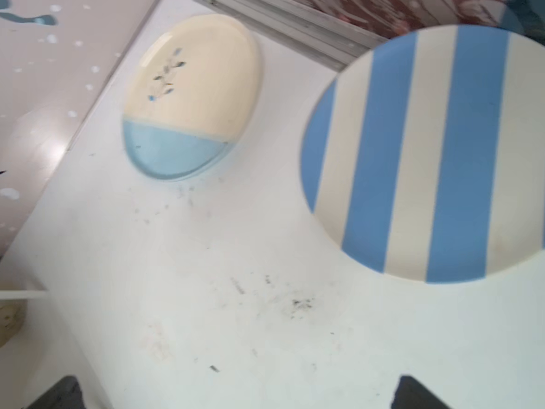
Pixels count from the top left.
How far is the point at (35,183) from me, looking through this camera (centimeters)? -> 51.1
Is the gap between the camera and the point at (501,51) smaller than 41 cm? -> yes
Between the point at (35,183) and the point at (268,258), how far is it (centimeters)? -> 47.3
Find the depth of the point at (470,367). Report lengths in centimeters. -> 23.9
Of the point at (419,163) and the point at (50,94), is the latter farther from the camera? -> yes
what depth is the point at (268,258) at
Report lengths in centimeters. -> 31.0
Compute the norm of the vector from the point at (53,141) to the point at (50,94). Report lengths in centimeters. -> 7.4
Along the viewing direction, how far away is the point at (53,141) (centimeters)? -> 50.1
